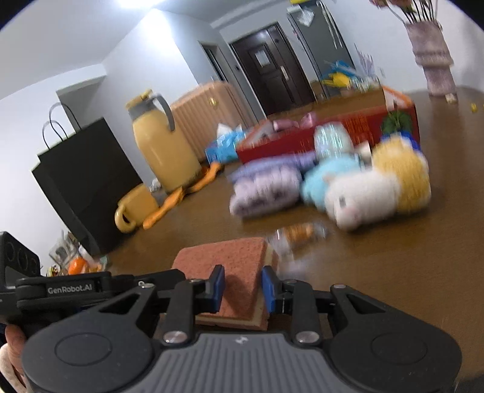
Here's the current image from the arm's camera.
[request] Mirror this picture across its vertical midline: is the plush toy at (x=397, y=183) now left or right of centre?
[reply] Left
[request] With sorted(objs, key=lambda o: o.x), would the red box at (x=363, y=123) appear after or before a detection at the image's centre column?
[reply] After
